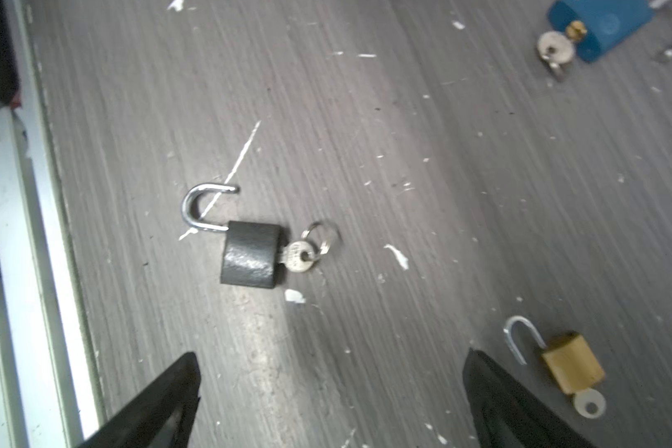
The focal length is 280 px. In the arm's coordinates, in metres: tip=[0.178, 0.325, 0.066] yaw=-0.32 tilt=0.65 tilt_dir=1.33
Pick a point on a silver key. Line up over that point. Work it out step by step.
Silver key: at (298, 254)
Going straight down, the gripper lands at: (338, 327)
Gap right in the image: about -0.021 m
Gap up in the image: about 0.036 m
Image right, in the arm's axes = (cos(yaw), sin(yaw)) = (cos(-0.32), sin(-0.32)) = (0.949, -0.315)
Image up, in the arm's axes = (-sin(yaw), cos(yaw)) = (0.315, 0.949)
Move = gap right * image right + gap up * image up = -0.021 * (0.949, -0.315) + 0.036 * (0.315, 0.949) = (-0.009, 0.041) m
Goal = tip + move = (0.178, 0.325) + (-0.009, 0.041) = (0.169, 0.366) m
Distance to move = sqrt((-0.009)^2 + 0.041^2) = 0.042 m
Already lined up (within 0.02 m)? 0.042 >= 0.02, so no
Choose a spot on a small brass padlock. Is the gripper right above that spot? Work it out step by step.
Small brass padlock: at (568, 356)
Going straight down, the gripper lands at: (338, 327)
Gap right in the image: about 0.110 m
Gap up in the image: about -0.010 m
Image right, in the arm's axes = (cos(yaw), sin(yaw)) = (cos(-0.32), sin(-0.32)) = (0.949, -0.315)
Image up, in the arm's axes = (-sin(yaw), cos(yaw)) = (0.315, 0.949)
Move = gap right * image right + gap up * image up = 0.110 * (0.949, -0.315) + (-0.010) * (0.315, 0.949) = (0.101, -0.044) m
Goal = tip + move = (0.178, 0.325) + (0.101, -0.044) = (0.279, 0.281) m
Distance to move = sqrt(0.101^2 + (-0.044)^2) = 0.110 m
Lined up (within 0.02 m)? 0.110 >= 0.02, so no
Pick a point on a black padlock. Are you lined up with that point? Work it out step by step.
Black padlock: at (251, 239)
Going straight down, the gripper lands at: (338, 327)
Gap right in the image: about -0.045 m
Gap up in the image: about 0.044 m
Image right, in the arm's axes = (cos(yaw), sin(yaw)) = (cos(-0.32), sin(-0.32)) = (0.949, -0.315)
Image up, in the arm's axes = (-sin(yaw), cos(yaw)) = (0.315, 0.949)
Move = gap right * image right + gap up * image up = -0.045 * (0.949, -0.315) + 0.044 * (0.315, 0.949) = (-0.029, 0.056) m
Goal = tip + move = (0.178, 0.325) + (-0.029, 0.056) = (0.149, 0.381) m
Distance to move = sqrt((-0.029)^2 + 0.056^2) = 0.063 m
Lined up (within 0.02 m)? 0.063 >= 0.02, so no
